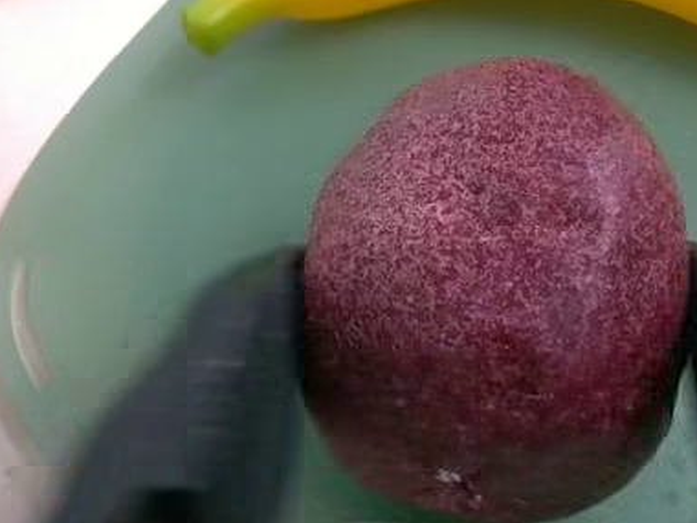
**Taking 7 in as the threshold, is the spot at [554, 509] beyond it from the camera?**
no

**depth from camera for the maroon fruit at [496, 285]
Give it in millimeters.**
81 mm

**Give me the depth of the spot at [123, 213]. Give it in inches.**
6.0 in

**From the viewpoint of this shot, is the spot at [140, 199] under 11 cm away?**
no

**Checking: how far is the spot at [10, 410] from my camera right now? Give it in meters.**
0.139 m

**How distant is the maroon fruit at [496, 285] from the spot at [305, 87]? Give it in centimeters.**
9.7 cm

